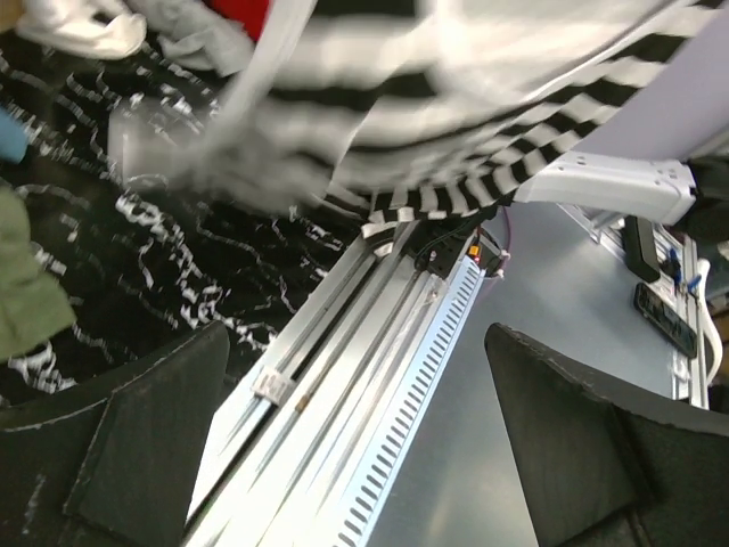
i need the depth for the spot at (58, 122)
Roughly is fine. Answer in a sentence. It's roughly 43 cm from the lens.
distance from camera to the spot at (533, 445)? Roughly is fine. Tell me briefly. Somewhere near 11 cm.
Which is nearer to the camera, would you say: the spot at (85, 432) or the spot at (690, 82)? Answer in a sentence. It looks like the spot at (85, 432) is nearer.
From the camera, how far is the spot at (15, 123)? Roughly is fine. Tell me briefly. Somewhere near 39 cm.
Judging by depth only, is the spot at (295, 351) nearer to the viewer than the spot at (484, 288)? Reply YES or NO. YES
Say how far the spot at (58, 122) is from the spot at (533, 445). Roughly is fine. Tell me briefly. About 51 cm, straight-line.
